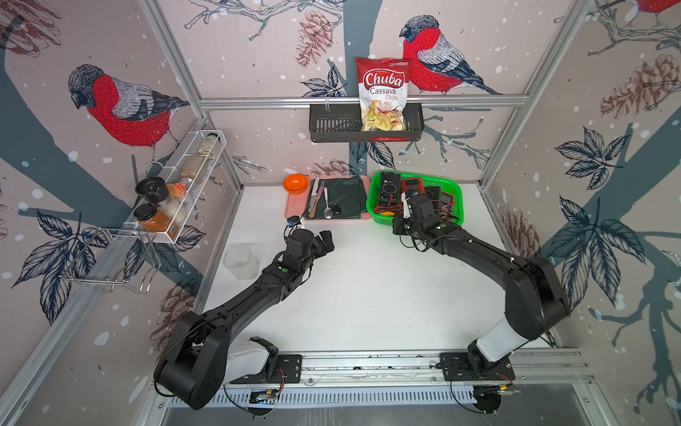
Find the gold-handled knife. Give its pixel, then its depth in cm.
(312, 214), 110.6 cm
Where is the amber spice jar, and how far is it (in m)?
(149, 219), 0.604 m
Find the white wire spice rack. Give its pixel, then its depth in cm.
(162, 213), 63.5 cm
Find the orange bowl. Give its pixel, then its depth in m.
(294, 184), 1.179 m
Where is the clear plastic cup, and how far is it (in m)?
(239, 259), 0.905 m
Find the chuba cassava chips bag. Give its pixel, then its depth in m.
(382, 84), 0.829 m
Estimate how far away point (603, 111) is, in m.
0.679
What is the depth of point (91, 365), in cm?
58.6
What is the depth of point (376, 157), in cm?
119.8
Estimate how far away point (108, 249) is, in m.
0.594
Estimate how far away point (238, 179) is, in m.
1.240
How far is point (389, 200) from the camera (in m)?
0.993
